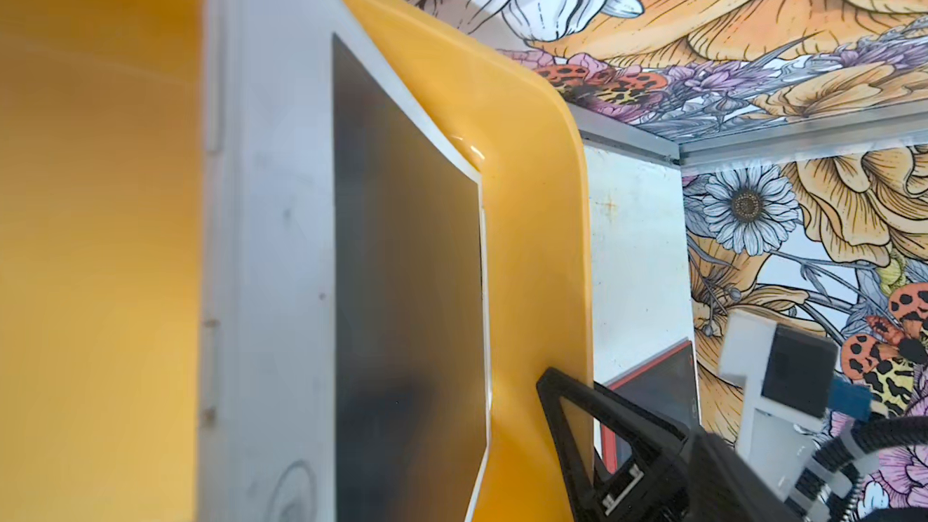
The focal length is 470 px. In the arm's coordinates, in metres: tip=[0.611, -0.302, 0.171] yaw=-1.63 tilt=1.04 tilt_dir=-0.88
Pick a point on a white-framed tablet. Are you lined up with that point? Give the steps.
White-framed tablet: pixel (343, 435)
Where the gripper would land if lowered vertically: (234, 375)
Gap right in the image ~ -0.030 m (measured in the arm's xy plane; from this camera angle, the point appears right of the landing spot)
Gap up in the image ~ 0.008 m (measured in the arm's xy plane; from this camera angle, the point appears below the landing spot)
Image right, in the arm's axes = (cos(yaw), sin(yaw)) = (cos(-1.63), sin(-1.63)) = (-0.059, -0.998)
Image up, in the arm's axes = (-sin(yaw), cos(yaw)) = (0.998, -0.059)
Move = gap right * image right + gap up * image up = -0.030 * (-0.059, -0.998) + 0.008 * (0.998, -0.059) = (0.010, 0.029) m
Target = tip + move = (0.611, -0.302) + (0.010, 0.029) = (0.621, -0.273) m
Length of the move = sqrt(0.010**2 + 0.029**2) = 0.031 m
Lined up (within 0.02 m)? 0.031 >= 0.02, so no
